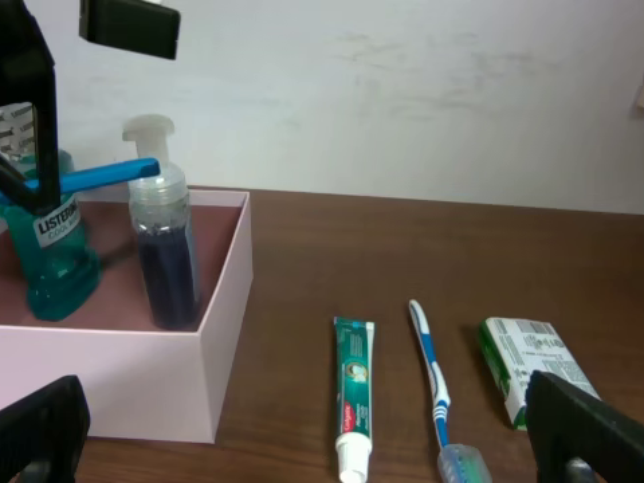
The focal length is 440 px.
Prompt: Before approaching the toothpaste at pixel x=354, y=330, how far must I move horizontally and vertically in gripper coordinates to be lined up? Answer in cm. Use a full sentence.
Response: Move the gripper 4.7 centimeters to the right and 14.4 centimeters down.

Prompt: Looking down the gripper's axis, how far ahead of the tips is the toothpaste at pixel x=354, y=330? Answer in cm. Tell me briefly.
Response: Estimated 22.2 centimeters.

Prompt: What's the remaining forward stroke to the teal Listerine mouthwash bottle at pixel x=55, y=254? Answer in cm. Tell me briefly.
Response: Still 24.1 centimeters.

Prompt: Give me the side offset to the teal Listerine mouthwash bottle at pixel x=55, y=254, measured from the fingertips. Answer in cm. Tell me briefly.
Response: Should be 19.6 centimeters to the left.

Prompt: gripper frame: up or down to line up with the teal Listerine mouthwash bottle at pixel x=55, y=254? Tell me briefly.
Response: Move the gripper down.

